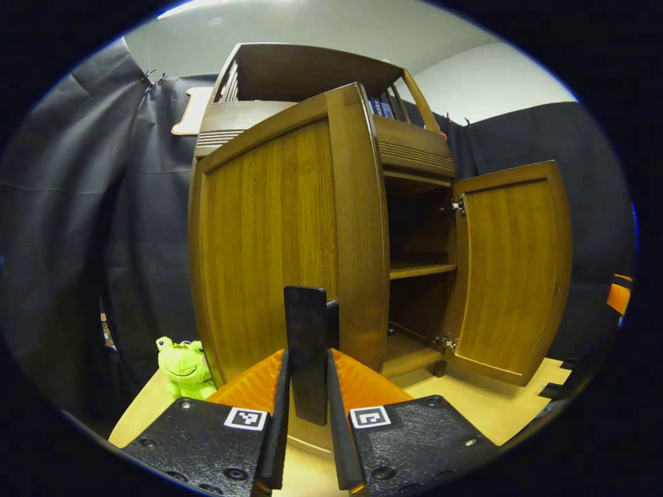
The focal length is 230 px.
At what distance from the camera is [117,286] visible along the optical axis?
405 mm

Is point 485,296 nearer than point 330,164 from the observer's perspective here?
No

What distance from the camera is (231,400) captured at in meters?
0.07

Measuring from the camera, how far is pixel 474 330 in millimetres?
402

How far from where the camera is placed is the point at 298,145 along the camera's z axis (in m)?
0.17

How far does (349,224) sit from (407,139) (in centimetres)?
39.1

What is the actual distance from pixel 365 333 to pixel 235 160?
23.5cm

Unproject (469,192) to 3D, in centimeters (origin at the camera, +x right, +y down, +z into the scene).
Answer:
(30.9, -13.8, 40.5)

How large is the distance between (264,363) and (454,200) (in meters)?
0.51

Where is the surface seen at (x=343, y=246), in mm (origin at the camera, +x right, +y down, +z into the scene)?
(8, -1, 149)

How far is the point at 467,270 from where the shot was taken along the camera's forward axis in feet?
1.41

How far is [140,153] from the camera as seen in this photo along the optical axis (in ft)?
1.53

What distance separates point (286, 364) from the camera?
0.11 metres

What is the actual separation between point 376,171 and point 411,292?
60.4 centimetres

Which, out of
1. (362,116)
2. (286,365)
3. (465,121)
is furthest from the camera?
(465,121)

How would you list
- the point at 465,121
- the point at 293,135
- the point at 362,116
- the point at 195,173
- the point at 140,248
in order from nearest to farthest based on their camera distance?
1. the point at 362,116
2. the point at 293,135
3. the point at 195,173
4. the point at 140,248
5. the point at 465,121

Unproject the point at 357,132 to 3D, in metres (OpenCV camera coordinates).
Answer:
(0.021, -0.095, 0.140)

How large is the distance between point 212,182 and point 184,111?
27.40 inches

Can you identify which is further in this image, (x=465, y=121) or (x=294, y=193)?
(x=465, y=121)

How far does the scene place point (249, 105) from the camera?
11.93 inches

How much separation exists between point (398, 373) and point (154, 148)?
106.5cm

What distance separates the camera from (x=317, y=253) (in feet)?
0.52

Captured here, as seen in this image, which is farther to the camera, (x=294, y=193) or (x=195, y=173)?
(x=195, y=173)
